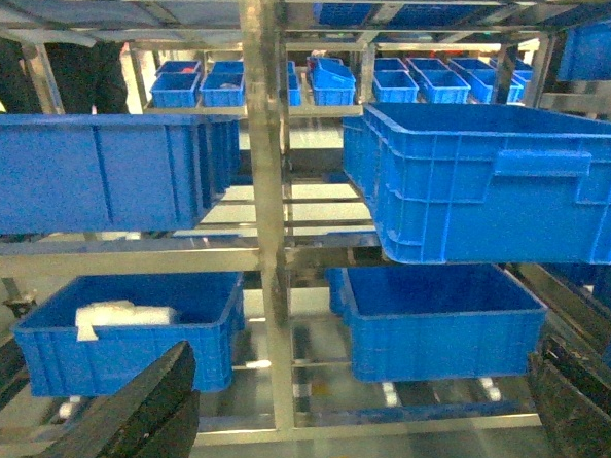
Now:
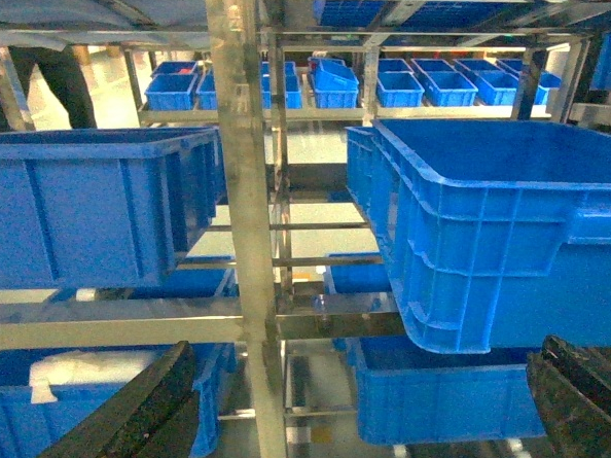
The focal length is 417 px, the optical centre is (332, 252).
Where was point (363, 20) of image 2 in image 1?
[356, 19]
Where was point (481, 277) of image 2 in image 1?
[436, 203]
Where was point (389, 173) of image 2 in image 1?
[374, 142]
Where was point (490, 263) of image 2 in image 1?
[441, 193]
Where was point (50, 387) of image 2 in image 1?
[93, 327]
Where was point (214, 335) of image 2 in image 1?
[236, 264]
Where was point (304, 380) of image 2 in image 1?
[305, 342]
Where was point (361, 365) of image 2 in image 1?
[355, 313]
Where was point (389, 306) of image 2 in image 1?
[373, 241]
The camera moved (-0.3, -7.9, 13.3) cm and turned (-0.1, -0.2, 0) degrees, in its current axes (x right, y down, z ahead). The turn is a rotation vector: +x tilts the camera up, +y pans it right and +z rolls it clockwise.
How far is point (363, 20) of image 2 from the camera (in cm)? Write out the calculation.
Same point in image 1: (356, 19)
Lens distortion: small
Corrected for the turn = (356, 19) rotated by (0.1, 0.2, 0) degrees = (357, 18)
Disparity in x = 357 − 363 = -6 px, too small to triangulate
Depth by eye ≈ 78.2 cm
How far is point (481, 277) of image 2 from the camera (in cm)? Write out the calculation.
Same point in image 1: (436, 203)
Lens distortion: small
Corrected for the turn = (436, 203) rotated by (0.1, 0.2, 0) degrees = (438, 202)
Disparity in y = 202 − 277 = -75 px
Pixels from centre = 202 − 252 = -50 px
Depth = (focal length × move down − pixels from centre × move ahead) ÷ disparity = (417 × (-7.9) − (-50) × 13.3) ÷ (-75) = (-3294.3 − (-665)) ÷ (-75) = -2629.3 ÷ (-75) = 35.1 cm
